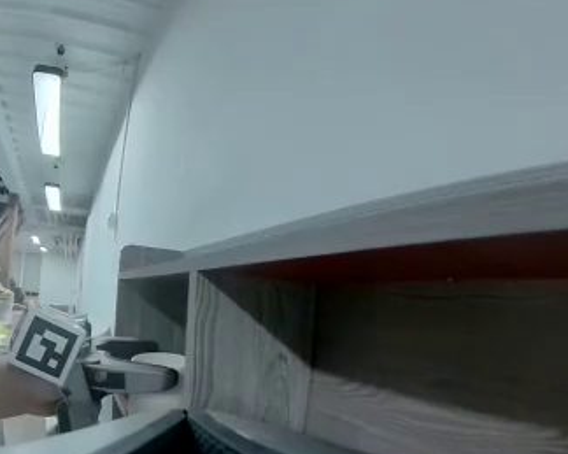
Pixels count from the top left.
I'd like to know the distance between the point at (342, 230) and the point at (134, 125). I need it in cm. 152cm
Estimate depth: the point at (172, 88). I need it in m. 0.81m
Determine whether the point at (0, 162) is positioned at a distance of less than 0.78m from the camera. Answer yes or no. no
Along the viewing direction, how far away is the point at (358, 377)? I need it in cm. 21cm
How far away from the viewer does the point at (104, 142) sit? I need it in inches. 89in
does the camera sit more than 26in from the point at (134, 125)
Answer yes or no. yes
